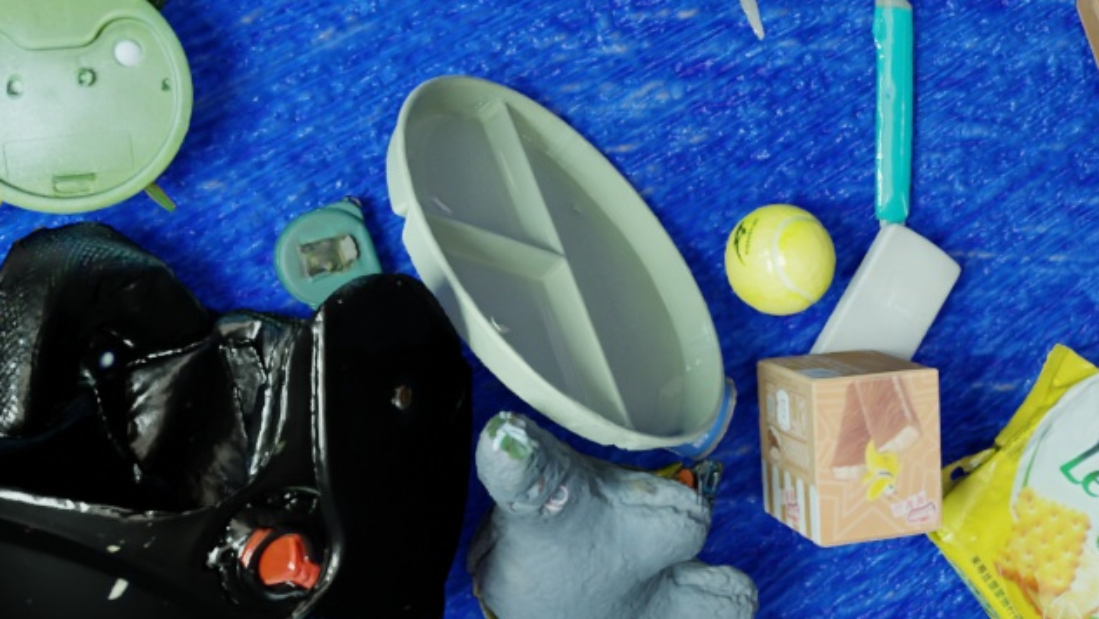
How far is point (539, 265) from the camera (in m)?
0.812
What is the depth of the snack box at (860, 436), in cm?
92.9
